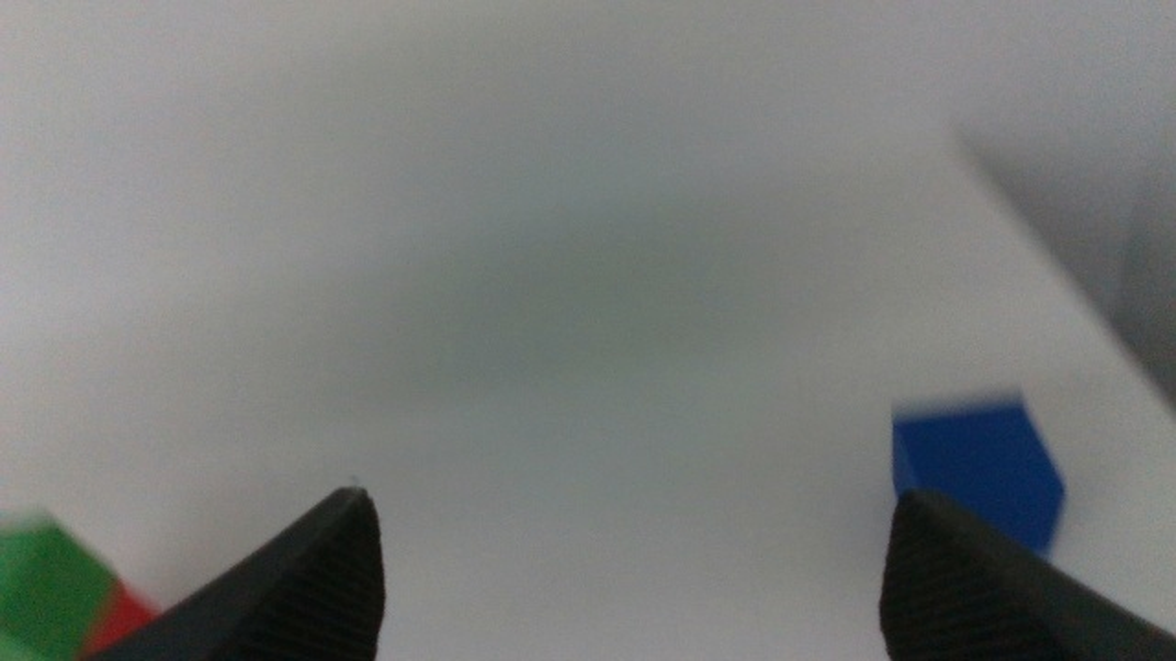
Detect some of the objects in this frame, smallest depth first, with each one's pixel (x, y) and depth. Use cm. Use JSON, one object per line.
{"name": "blue cube", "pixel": [989, 458], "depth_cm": 30.3}
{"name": "green block", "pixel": [52, 592], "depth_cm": 32.0}

